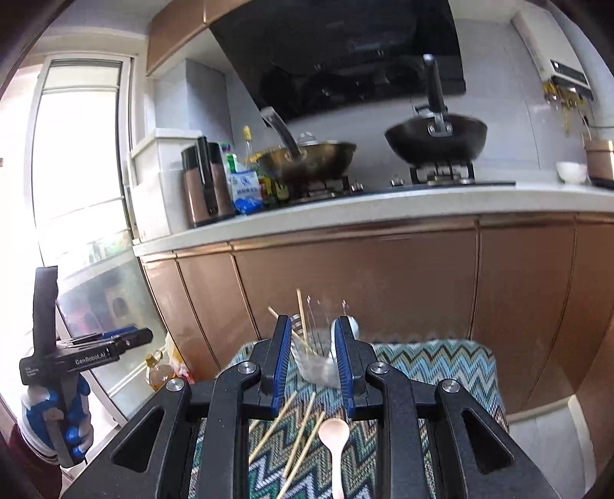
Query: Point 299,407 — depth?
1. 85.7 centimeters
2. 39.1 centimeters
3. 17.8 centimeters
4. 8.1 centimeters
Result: 2
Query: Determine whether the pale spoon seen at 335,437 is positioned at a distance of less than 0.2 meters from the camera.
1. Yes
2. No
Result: 2
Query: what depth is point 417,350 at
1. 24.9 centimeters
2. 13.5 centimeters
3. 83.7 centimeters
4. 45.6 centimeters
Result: 4
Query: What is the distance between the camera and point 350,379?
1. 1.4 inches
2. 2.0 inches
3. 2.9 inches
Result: 3
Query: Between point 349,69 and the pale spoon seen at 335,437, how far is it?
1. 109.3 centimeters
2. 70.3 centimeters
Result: 1
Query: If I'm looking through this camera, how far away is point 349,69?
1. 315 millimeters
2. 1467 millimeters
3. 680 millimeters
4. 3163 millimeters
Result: 3
